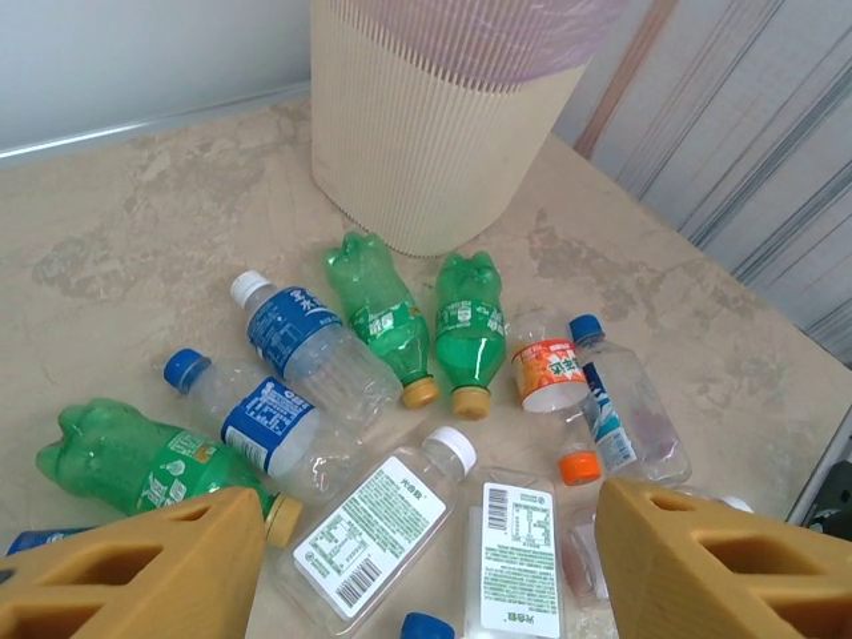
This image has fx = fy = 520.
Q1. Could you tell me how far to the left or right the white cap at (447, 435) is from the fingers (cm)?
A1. right by 1.8

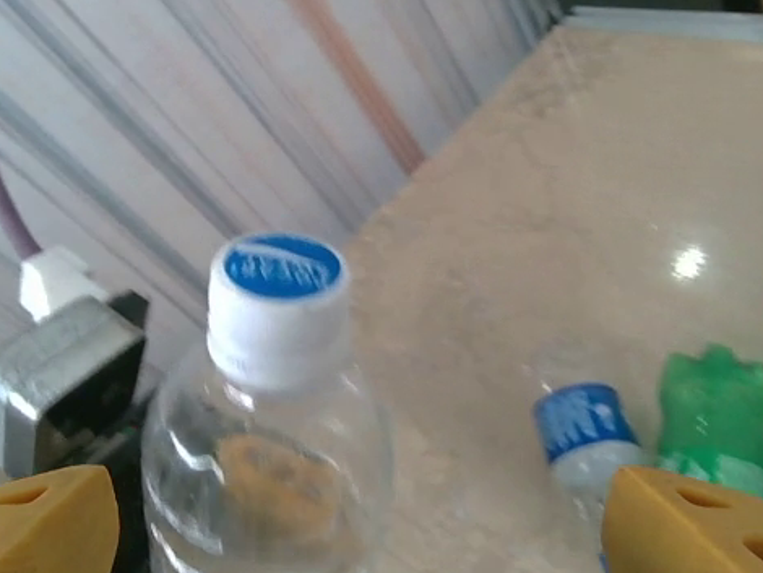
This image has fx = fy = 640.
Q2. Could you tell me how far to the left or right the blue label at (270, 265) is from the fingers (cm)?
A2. left by 1.9

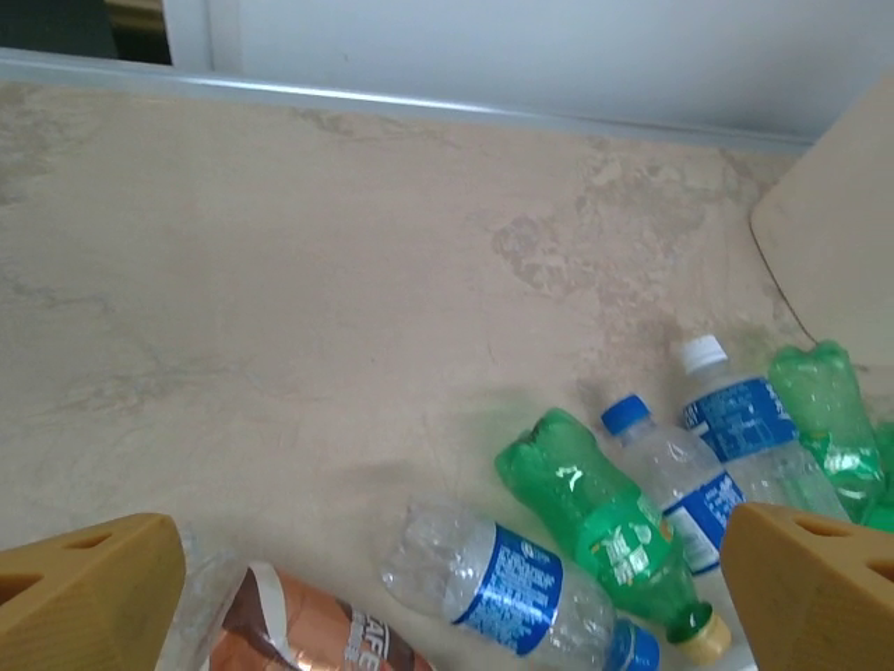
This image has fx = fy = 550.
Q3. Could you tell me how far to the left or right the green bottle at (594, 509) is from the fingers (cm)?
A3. right by 8.4

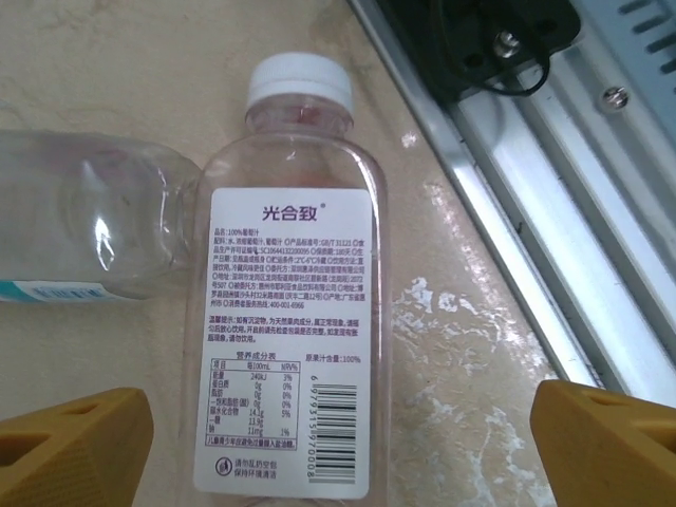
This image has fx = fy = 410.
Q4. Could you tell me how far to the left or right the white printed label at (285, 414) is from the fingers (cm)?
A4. left by 1.5

